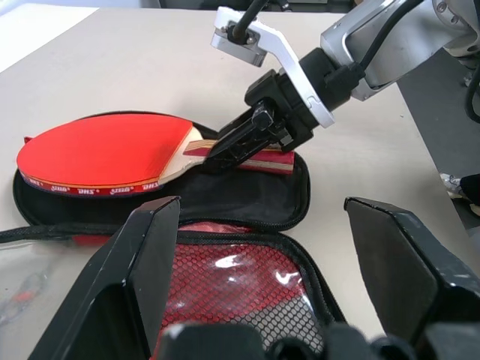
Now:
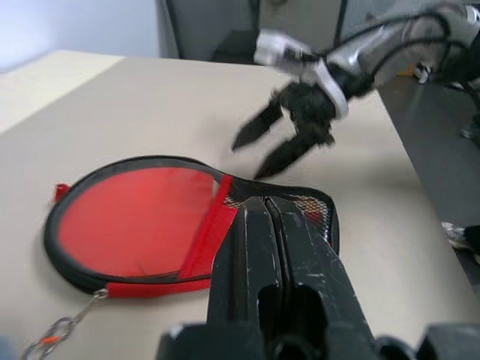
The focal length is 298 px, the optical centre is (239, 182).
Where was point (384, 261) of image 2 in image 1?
hidden
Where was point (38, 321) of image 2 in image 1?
[10, 279]
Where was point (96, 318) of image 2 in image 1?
[69, 273]
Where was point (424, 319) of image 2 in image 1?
hidden
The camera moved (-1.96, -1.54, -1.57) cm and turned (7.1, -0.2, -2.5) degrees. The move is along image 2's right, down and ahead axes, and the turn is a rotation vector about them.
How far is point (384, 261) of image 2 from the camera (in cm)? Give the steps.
Same point in image 1: hidden, so can't triangulate
Estimated depth ≈ 26.8 cm
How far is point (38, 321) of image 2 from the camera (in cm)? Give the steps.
Same point in image 1: (10, 279)
Lens distortion: small
With the camera's turn undone = (10, 279) rotated by (-7.1, 0.2, 2.5) degrees = (-4, 311)
Parallax in x = -4 - 38 = -42 px
Pixels from centre = -4 - 239 = -243 px
Depth = (focal length × move right - pixels from centre × move ahead) / parallax = (298 × (-1.96) - (-243) × (-1.57)) / (-42) = (-584.08 - 381.51) / (-42) = -965.59 / (-42) = 23.0 cm
